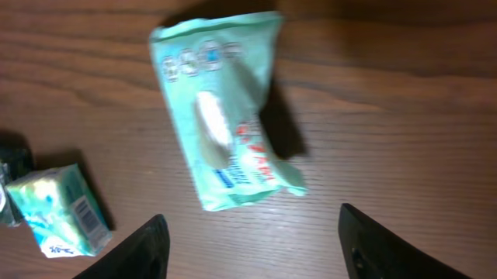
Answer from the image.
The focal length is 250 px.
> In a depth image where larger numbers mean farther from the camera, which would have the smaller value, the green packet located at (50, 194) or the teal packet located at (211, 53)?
The teal packet
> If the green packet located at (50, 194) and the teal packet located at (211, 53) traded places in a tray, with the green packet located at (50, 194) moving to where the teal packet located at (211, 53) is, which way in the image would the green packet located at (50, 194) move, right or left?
Right
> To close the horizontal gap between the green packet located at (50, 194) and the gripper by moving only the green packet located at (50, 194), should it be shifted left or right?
Right
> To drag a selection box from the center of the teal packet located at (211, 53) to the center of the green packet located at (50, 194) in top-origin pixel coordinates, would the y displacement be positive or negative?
Positive
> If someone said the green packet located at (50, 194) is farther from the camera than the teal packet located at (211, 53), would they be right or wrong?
Right
